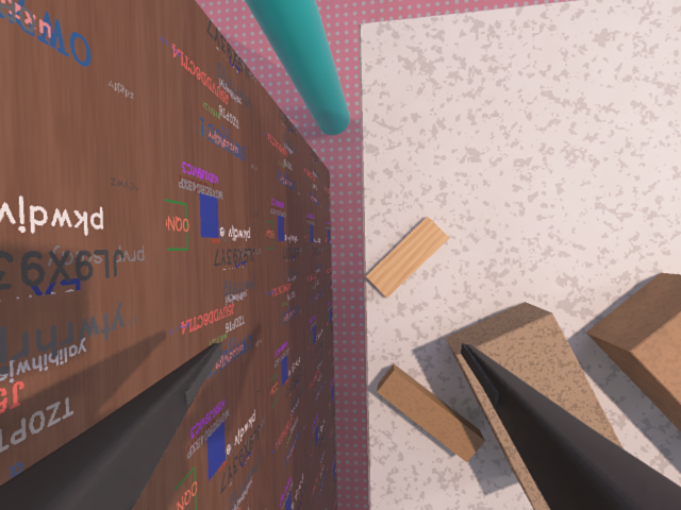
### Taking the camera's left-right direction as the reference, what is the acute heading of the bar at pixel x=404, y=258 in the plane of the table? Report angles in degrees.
45 degrees

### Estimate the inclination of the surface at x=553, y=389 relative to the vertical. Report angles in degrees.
90 degrees

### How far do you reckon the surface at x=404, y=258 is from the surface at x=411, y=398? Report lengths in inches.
4.7in

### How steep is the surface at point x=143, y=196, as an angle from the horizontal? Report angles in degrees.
90 degrees

